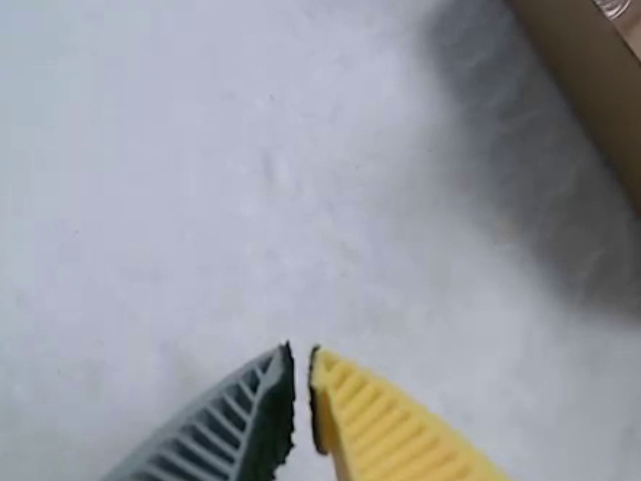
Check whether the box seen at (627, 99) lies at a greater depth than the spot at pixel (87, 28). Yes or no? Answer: No
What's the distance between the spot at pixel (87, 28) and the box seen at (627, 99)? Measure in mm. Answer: 214 mm
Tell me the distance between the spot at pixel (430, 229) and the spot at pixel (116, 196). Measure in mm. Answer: 111 mm
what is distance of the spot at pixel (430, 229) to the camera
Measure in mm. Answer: 198 mm
